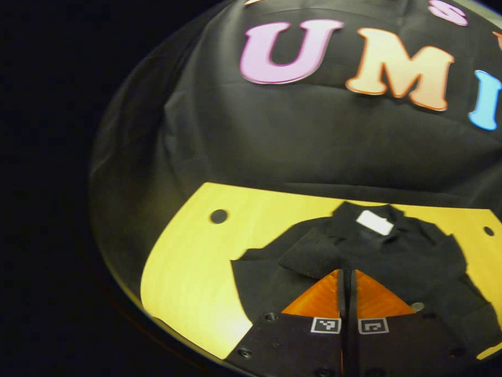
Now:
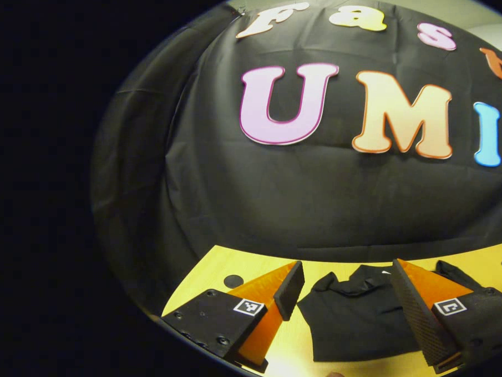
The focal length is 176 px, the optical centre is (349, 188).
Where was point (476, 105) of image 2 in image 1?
[478, 72]
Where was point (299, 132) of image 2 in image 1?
[297, 73]
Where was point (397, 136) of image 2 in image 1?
[393, 83]
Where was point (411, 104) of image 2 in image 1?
[410, 58]
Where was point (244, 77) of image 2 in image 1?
[249, 31]
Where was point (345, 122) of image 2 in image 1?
[343, 67]
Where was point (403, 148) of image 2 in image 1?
[397, 94]
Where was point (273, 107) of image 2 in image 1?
[274, 53]
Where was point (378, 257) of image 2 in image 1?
[362, 197]
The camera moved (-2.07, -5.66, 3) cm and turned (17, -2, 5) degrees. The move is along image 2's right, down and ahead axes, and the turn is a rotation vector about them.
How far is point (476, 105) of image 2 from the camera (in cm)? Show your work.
Same point in image 1: (478, 72)
Lens distortion: too large to triangulate
Depth ≈ 49.3 cm
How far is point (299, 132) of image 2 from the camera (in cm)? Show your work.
Same point in image 1: (297, 73)
Lens distortion: too large to triangulate
Depth ≈ 47.2 cm
